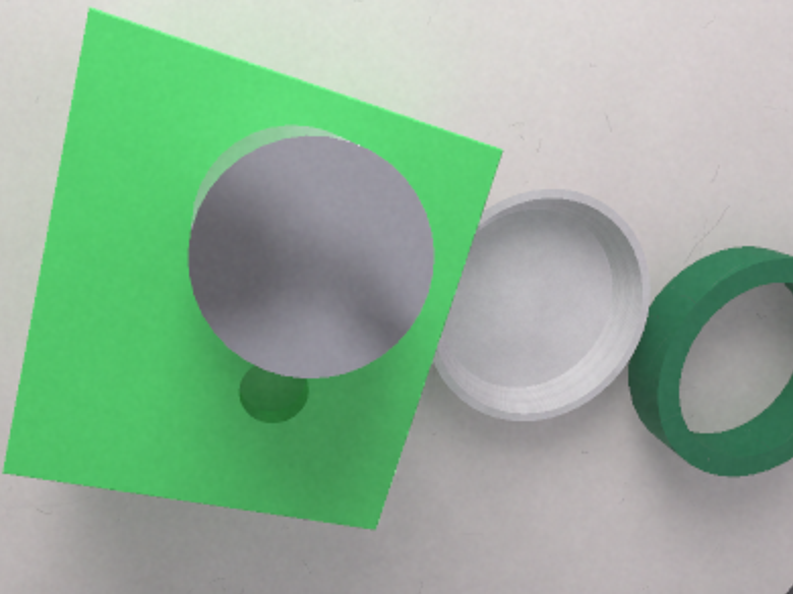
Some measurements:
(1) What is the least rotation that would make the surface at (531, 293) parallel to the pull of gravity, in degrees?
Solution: 90
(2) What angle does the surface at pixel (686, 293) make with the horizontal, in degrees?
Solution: 90
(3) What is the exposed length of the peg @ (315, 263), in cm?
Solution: 4
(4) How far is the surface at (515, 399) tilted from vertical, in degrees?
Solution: 25
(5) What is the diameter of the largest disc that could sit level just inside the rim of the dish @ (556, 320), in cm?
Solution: 8
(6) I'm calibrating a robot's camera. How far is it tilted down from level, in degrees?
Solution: 70
